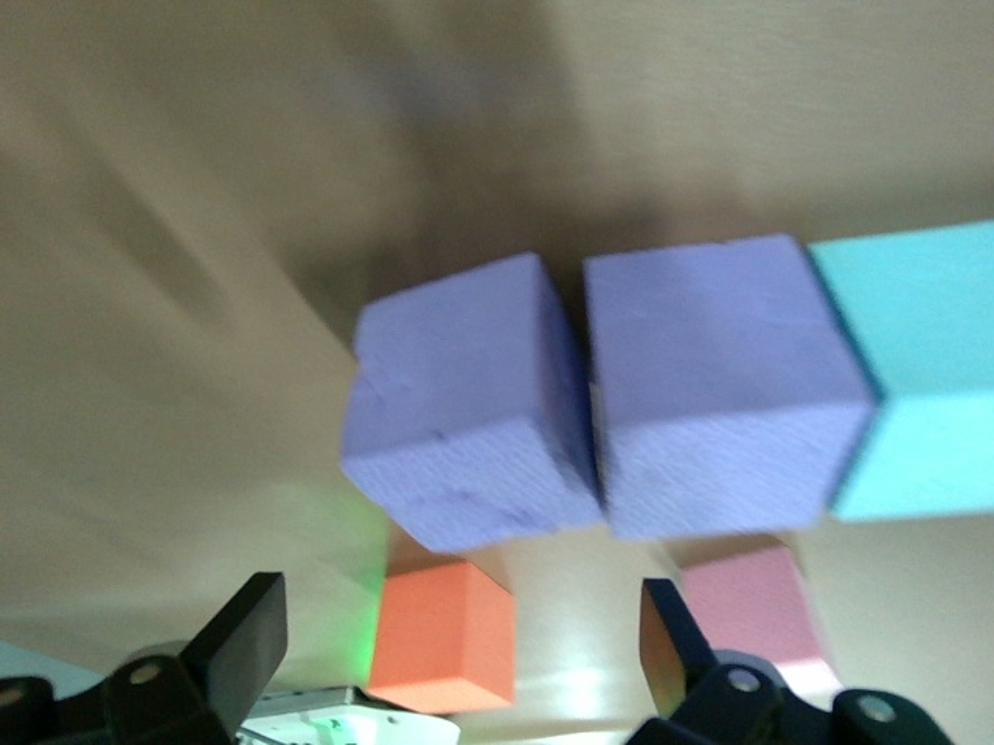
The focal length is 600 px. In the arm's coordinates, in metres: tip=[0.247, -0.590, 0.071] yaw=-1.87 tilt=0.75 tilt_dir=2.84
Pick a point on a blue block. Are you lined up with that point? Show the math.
Blue block: at (917, 374)
Going straight down, the gripper lands at: (466, 530)
Gap right in the picture: about 0.110 m
Gap up in the picture: about 0.057 m
Picture right, in the arm's axes = (cos(yaw), sin(yaw)) = (cos(-1.87), sin(-1.87)) = (-0.295, -0.956)
Picture up, in the arm's axes = (-sin(yaw), cos(yaw)) = (0.956, -0.295)
Move = gap right * picture right + gap up * picture up = 0.110 * (-0.295, -0.956) + 0.057 * (0.956, -0.295) = (0.022, -0.122) m
Target = tip + move = (0.247, -0.590) + (0.022, -0.122) = (0.269, -0.712) m
Length of the move = sqrt(0.022^2 + (-0.122)^2) = 0.124 m
Lined up (within 0.02 m)? 0.124 >= 0.02, so no
